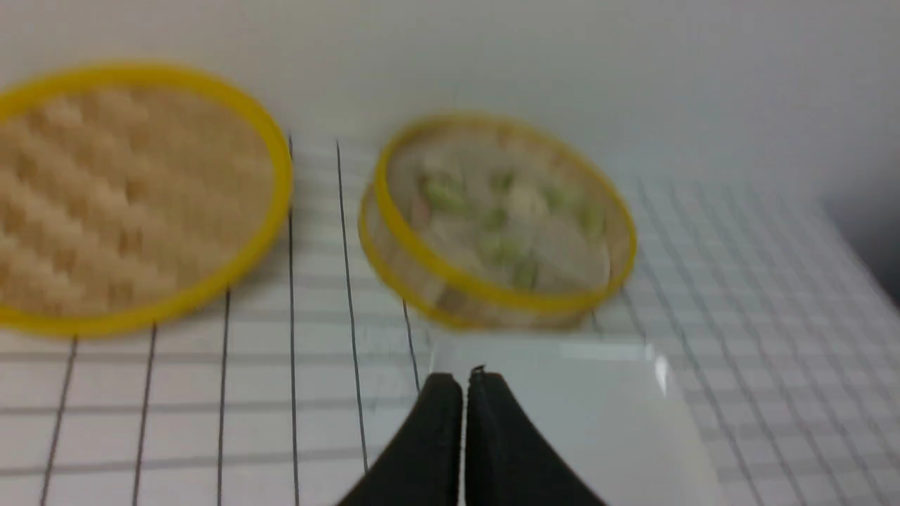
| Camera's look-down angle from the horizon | 44° |
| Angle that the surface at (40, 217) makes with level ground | 7° |
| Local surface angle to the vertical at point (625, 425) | 88° |
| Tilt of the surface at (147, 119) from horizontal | 27° |
